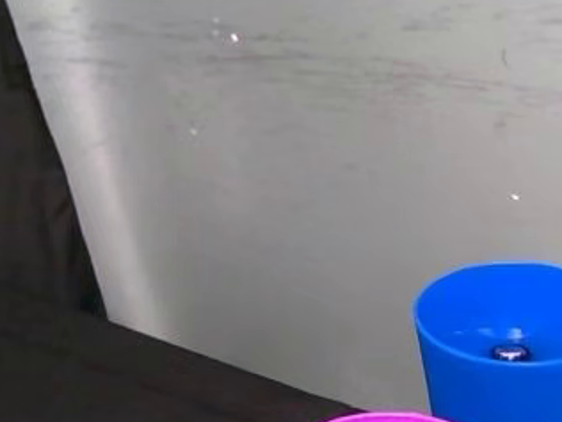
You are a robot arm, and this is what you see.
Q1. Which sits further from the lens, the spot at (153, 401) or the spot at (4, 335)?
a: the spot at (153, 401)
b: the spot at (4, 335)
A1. b

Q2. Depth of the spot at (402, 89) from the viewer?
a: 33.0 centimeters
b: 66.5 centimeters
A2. b

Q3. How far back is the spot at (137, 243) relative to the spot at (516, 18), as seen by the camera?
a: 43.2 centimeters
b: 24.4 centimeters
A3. a

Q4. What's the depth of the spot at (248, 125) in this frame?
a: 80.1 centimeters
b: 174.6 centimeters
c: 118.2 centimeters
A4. a

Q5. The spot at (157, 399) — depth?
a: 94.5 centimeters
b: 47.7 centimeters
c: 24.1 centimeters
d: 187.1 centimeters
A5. b

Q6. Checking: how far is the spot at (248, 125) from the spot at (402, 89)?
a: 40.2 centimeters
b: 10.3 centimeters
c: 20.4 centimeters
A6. c

